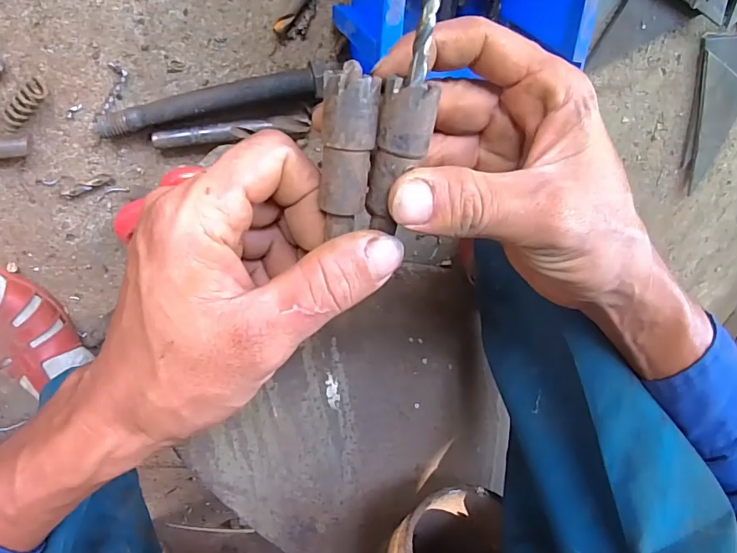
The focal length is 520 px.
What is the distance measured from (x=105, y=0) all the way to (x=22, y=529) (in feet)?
0.978

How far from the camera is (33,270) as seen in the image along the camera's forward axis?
0.369 metres

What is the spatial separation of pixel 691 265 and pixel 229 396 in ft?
2.323

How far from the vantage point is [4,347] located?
357 millimetres

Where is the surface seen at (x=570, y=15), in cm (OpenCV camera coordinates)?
(12.7, -15.4, 26.3)

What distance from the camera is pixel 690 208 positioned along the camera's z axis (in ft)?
1.819

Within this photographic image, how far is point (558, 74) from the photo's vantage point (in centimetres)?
17.1

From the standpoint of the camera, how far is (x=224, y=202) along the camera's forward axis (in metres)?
0.159

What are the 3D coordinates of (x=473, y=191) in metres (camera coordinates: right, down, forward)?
(0.035, -0.028, 0.168)

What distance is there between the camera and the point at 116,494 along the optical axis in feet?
1.079

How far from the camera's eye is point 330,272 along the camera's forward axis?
0.560 ft

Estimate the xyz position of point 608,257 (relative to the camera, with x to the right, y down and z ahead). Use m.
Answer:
(0.090, -0.008, 0.177)

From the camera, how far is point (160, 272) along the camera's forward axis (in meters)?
0.154

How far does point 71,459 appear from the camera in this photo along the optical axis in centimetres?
16.6
